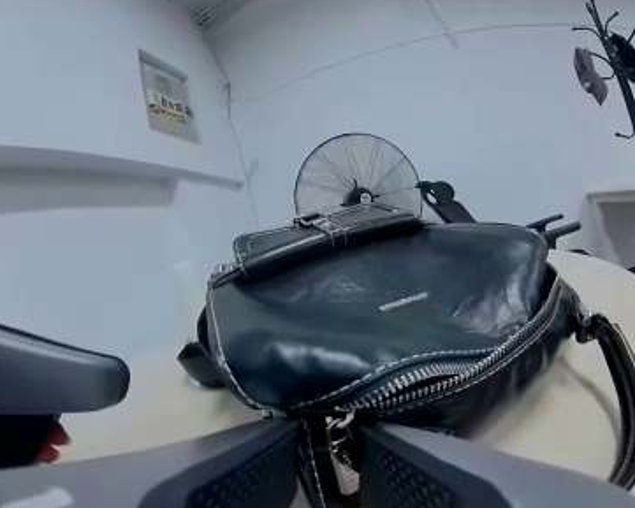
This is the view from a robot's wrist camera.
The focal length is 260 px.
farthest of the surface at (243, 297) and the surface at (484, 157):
the surface at (484, 157)
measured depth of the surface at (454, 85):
1.55 m
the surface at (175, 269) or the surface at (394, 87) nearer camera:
the surface at (175, 269)
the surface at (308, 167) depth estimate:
1.45 m
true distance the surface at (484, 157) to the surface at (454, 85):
0.53 m
